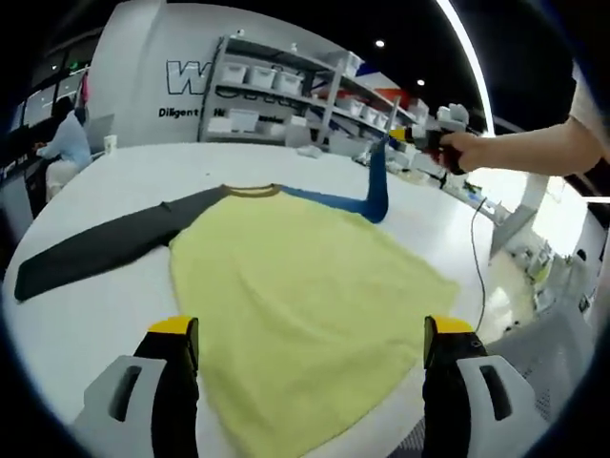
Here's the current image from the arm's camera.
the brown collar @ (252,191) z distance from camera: 16 inches
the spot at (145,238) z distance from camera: 8 inches
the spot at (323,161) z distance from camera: 39 inches
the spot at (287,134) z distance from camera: 83 inches
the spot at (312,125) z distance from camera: 103 inches
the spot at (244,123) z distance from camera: 81 inches
